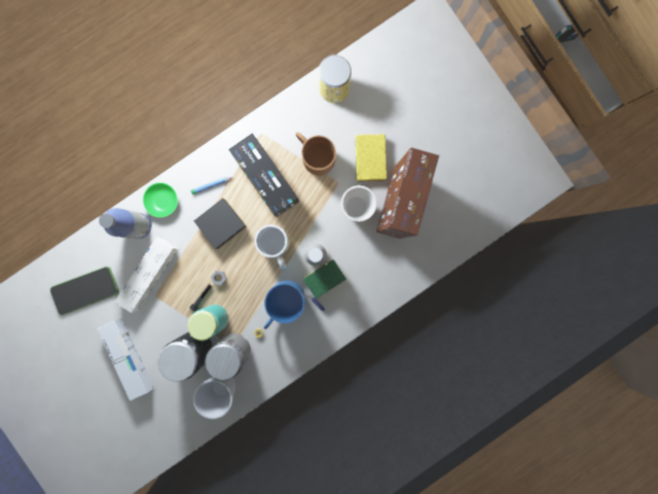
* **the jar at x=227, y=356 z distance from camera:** 94.7 centimeters
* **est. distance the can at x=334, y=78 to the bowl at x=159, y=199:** 50.8 centimeters
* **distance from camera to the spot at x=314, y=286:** 104.1 centimeters
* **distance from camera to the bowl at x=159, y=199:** 107.1 centimeters
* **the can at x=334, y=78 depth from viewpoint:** 97.5 centimeters
